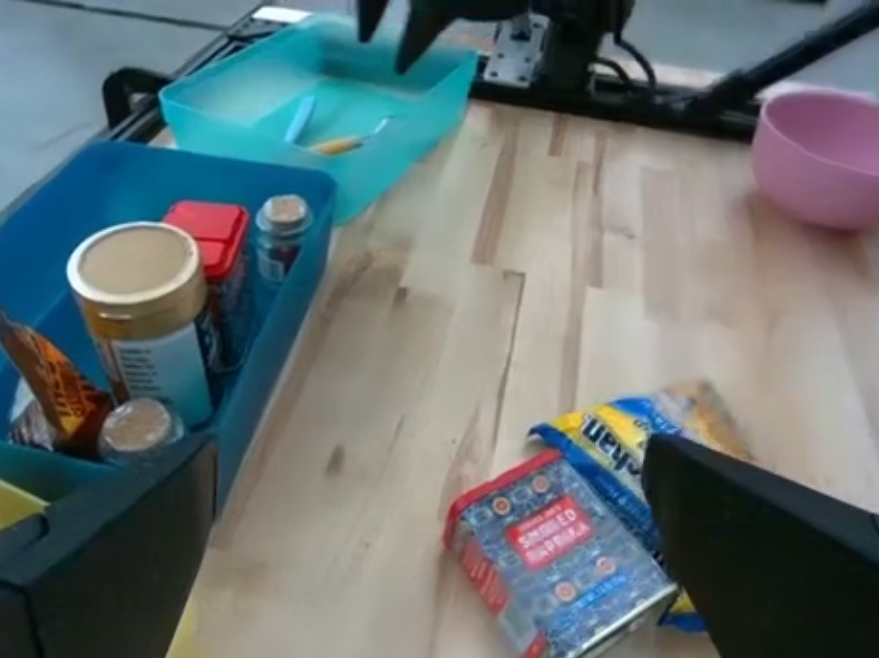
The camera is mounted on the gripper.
If someone who confuses left with right were asked to point at the object on the left here, which would they point at, the tan-lidded jar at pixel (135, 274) or the ramen packet at pixel (598, 437)? -> The ramen packet.
Suppose the ramen packet at pixel (598, 437) is pushed on its left side, camera view. Does it slide toward the tan-lidded jar? -> No.
